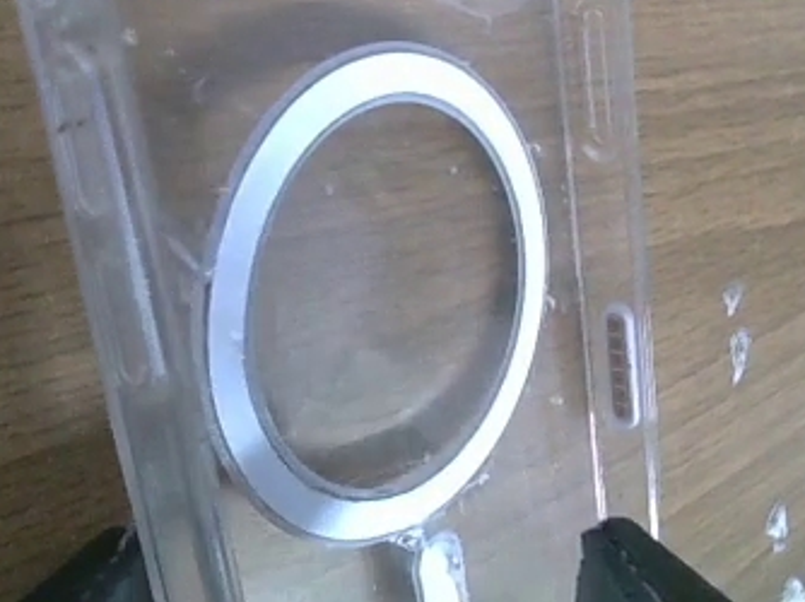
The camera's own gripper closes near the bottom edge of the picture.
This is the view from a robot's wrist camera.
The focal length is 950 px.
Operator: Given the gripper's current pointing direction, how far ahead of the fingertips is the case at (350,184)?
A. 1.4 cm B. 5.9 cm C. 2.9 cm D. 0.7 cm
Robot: C.
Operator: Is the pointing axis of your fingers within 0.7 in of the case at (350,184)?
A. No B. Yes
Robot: A.
